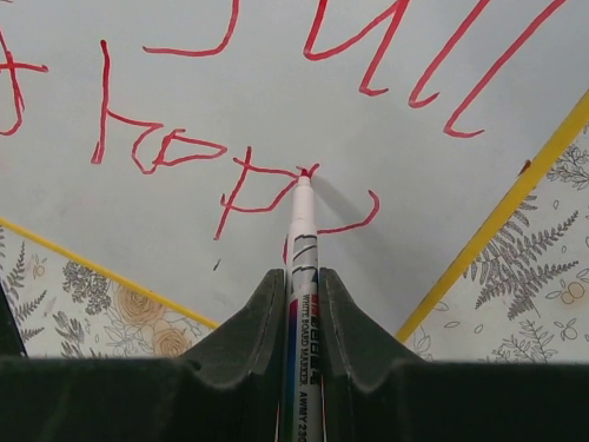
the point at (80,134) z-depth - 21 centimetres
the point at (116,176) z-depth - 22 centimetres
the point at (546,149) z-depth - 15 centimetres
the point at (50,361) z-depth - 4 centimetres
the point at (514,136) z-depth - 15 centimetres
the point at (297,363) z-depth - 11 centimetres
